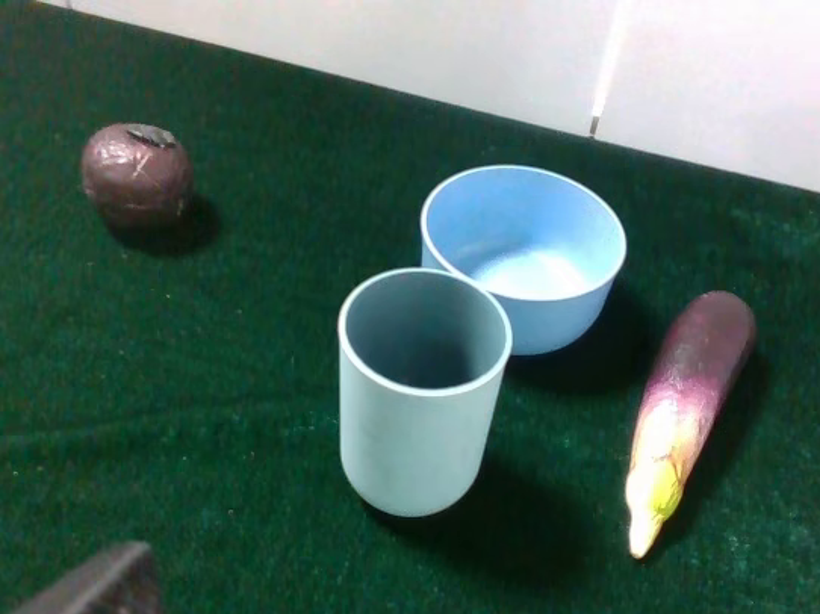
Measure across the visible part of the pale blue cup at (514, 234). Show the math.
Physical size ~ 11.6 cm
Opposite edges: (453, 175), (598, 315)
Size in pixels = sqrt((598 - 453)**2 + (315 - 175)**2) = 202 px
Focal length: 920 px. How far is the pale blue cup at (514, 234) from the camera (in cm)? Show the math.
Depth = focal length * physical size / size in pixels = 920 * 11.6 / 202 = 52.8 cm
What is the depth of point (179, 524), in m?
0.417
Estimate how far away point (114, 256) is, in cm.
52.7
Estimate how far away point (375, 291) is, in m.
0.401
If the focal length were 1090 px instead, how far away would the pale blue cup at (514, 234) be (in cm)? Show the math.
Depth = focal length * physical size / size in pixels = 1090 * 11.6 / 202 = 62.6 cm
